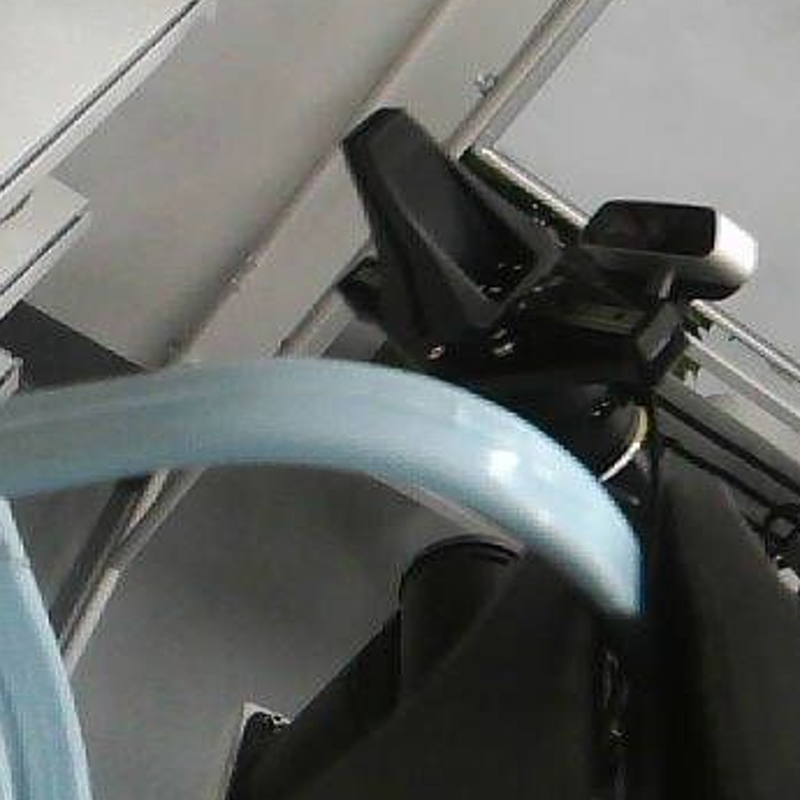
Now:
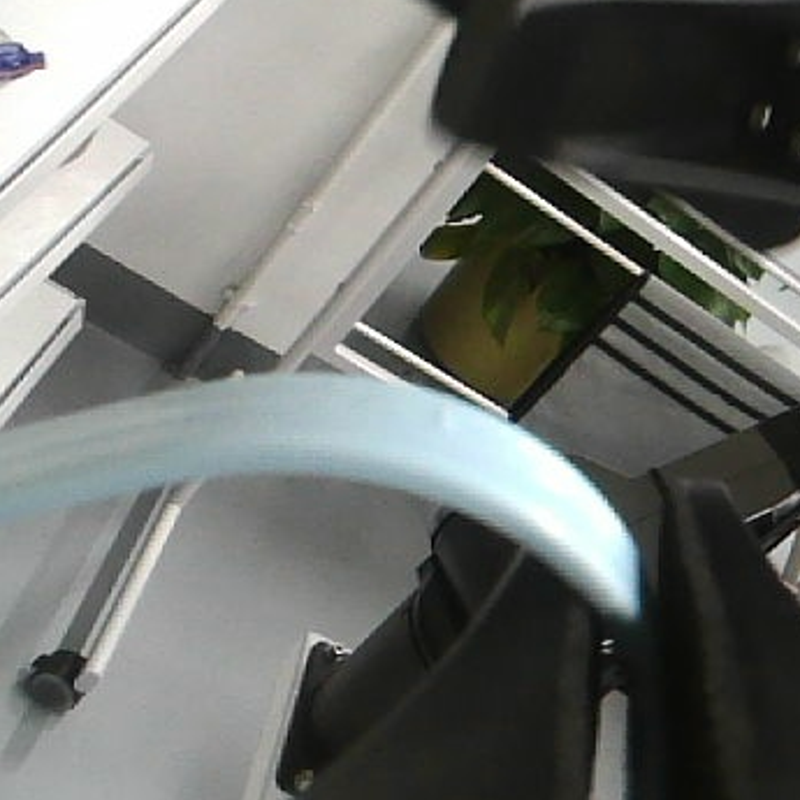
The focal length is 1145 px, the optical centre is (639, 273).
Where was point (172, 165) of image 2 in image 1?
[113, 222]
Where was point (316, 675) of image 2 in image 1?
[254, 746]
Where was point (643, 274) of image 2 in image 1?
hidden
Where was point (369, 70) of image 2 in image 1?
[315, 125]
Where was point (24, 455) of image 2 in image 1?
moved
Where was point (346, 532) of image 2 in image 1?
[291, 593]
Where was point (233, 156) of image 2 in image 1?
[175, 212]
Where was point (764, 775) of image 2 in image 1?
on the gripper
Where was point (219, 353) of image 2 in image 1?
hidden
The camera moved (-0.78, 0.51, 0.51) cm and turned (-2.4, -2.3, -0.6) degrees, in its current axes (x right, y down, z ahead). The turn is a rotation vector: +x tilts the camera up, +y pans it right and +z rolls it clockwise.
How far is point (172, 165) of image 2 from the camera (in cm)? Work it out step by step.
Match in image 1: (113, 222)
Lens distortion: small
With the camera's turn undone = (113, 222) rotated by (2.4, 2.3, 0.6) degrees = (167, 170)
Shift in x = 167 - 172 = -5 px, too small to triangulate
Depth: about 167.2 cm
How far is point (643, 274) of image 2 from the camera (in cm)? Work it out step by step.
Match in image 1: hidden, so can't triangulate
Depth: about 137.9 cm
